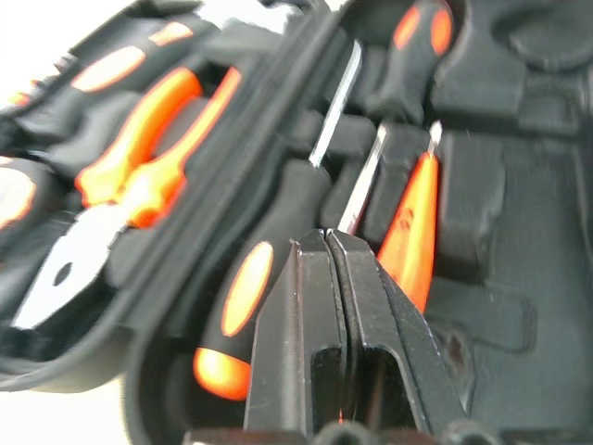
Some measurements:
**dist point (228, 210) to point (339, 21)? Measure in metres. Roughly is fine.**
About 0.13 metres apart.

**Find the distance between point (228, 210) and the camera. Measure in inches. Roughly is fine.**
Around 5 inches.

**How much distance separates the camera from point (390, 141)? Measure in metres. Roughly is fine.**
Approximately 0.14 metres.

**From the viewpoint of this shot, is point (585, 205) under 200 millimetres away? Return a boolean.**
true

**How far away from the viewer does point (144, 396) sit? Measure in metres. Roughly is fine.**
0.10 metres, roughly.

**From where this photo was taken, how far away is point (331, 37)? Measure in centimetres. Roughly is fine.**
About 18 centimetres from the camera.

